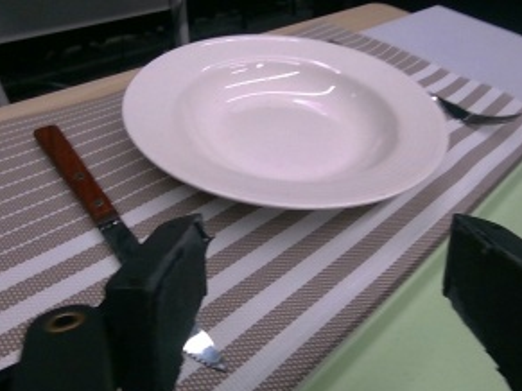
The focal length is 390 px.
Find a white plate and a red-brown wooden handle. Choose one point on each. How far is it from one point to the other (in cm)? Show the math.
White plate: pixel (277, 121), depth ≈ 29.9 cm
Red-brown wooden handle: pixel (51, 139), depth ≈ 25.1 cm
Difference across the image ≈ 14.7 cm
Depth difference = 29.9 - 25.1 = 4.8 cm
Distance = √(difference across the image² + depth difference²) = √(14.7² + 4.8²) = 15.5 cm
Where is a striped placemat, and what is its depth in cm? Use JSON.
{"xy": [13, 257], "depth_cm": 19.6}
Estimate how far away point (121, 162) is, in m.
0.253
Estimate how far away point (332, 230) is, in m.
0.232
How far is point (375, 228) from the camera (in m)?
0.236
